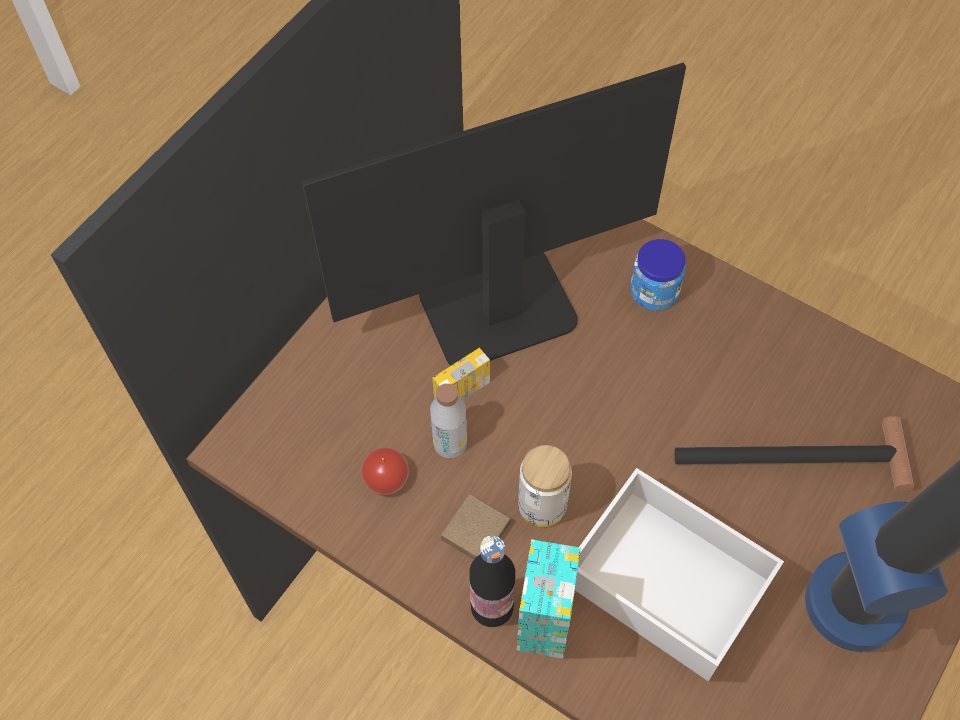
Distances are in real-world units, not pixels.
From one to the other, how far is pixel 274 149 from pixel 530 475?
0.56 meters

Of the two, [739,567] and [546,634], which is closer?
[546,634]

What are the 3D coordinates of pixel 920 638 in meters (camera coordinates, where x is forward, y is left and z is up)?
(1.638, -0.605, -0.382)

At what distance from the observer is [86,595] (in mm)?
2532

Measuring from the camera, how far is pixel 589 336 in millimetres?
1880

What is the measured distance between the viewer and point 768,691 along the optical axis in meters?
1.60

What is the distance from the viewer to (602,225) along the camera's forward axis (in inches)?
71.25

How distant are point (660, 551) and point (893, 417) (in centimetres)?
41.2

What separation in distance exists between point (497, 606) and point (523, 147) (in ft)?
1.99

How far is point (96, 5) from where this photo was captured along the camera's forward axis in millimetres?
3389

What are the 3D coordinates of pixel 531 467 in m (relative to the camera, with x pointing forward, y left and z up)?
(1.618, -0.070, -0.146)

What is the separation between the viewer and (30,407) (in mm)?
2755

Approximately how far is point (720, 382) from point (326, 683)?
110.3 cm

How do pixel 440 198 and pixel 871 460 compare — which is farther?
pixel 871 460

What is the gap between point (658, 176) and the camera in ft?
5.76

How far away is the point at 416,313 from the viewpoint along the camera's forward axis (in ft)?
6.25

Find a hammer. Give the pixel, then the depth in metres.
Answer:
(814,454), 1.750 metres

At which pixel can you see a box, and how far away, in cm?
(547, 598), 148.7 cm

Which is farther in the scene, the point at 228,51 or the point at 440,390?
the point at 228,51
